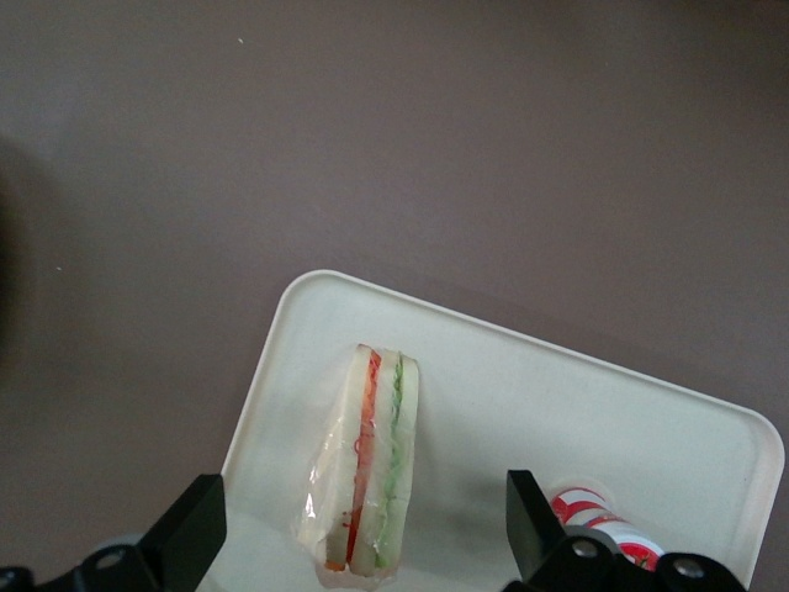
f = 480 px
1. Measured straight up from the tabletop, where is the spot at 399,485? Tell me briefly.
Relative to the tabletop, the height of the spot at 399,485 is 7.0 cm.
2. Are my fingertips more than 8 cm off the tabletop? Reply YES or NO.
YES
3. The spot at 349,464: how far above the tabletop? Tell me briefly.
The spot at 349,464 is 7.4 cm above the tabletop.
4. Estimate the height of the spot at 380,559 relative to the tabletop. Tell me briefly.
The spot at 380,559 is 9.1 cm above the tabletop.
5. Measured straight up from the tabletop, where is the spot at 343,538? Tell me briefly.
Measured up from the tabletop, the spot at 343,538 is at 9.2 cm.
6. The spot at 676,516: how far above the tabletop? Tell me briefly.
The spot at 676,516 is 0.0 cm above the tabletop.
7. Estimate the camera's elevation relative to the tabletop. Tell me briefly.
The lens's height over the tabletop is 35.6 cm.
